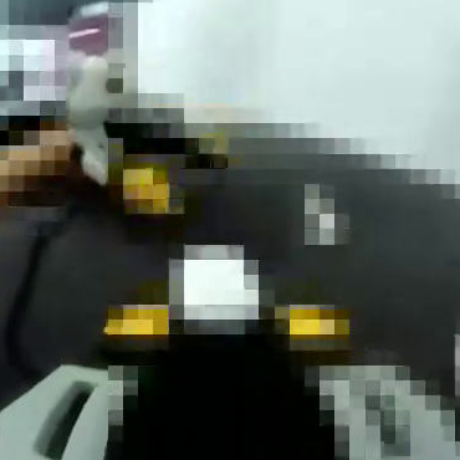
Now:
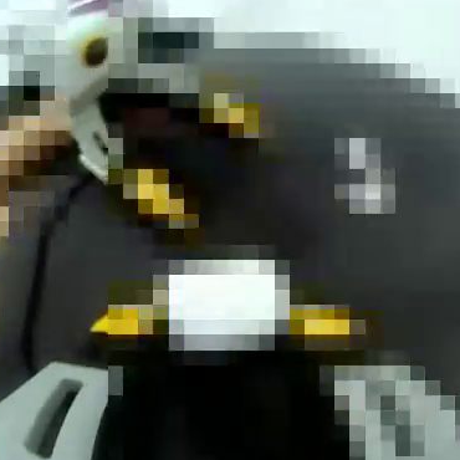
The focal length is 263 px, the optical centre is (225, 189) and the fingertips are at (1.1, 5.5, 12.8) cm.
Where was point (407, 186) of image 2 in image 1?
[363, 224]
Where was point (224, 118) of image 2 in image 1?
[208, 149]
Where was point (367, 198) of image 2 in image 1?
[325, 232]
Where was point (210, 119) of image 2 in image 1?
[195, 150]
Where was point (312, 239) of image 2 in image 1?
[283, 260]
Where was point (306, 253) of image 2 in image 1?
[279, 270]
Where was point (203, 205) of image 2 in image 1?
[189, 225]
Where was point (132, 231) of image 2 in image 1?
[122, 248]
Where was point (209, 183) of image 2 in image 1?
[195, 207]
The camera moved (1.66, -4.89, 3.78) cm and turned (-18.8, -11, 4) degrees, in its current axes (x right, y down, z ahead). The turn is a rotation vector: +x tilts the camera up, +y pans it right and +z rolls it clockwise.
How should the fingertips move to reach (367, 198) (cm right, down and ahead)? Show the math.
In image 1: (325, 232)
Lens distortion: significant, but it mostly cancels in the depth
With the camera's turn undone = (325, 232) rotated by (18.8, 11, -4) degrees = (389, 135)
Disparity in y = 135 - 198 = -63 px
Pixels from centre = 135 - 189 = -54 px
Depth = (focal length * move down - pixels from centre * move ahead) / disparity = (263 * (-4.89) - (-54) * 3.78) / (-63) = (-1286.07 - (-204.12)) / (-63) = -1081.95 / (-63) = 17.2 cm
Right of the camera ~ 10.3 cm
Down from the camera ~ 0.6 cm
From the fingertips = (right, down, depth) - fingertips = (10.3, 0.6, 17.2) - (1.1, 5.5, 12.8) = (9.2, -4.9, 4.4) cm
Between the fingers? no
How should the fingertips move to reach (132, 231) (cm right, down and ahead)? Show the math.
In image 1: (122, 248)
Lens distortion: small
With the camera's turn undone = (122, 248) rotated by (18.8, 11, -4) degrees = (180, 165)
Disparity in y = 165 - 231 = -66 px
Pixels from centre = 165 - 189 = -24 px
Depth = (focal length * move down - pixels from centre * move ahead) / disparity = (263 * (-4.89) - (-24) * 3.78) / (-66) = (-1286.07 - (-90.72)) / (-66) = -1195.35 / (-66) = 18.1 cm
Right of the camera ~ -6.8 cm
Down from the camera ~ 3.1 cm
From the fingertips = (right, down, depth) - fingertips = (-6.8, 3.1, 18.1) - (1.1, 5.5, 12.8) = (-7.9, -2.4, 5.3) cm
Between the fingers? no
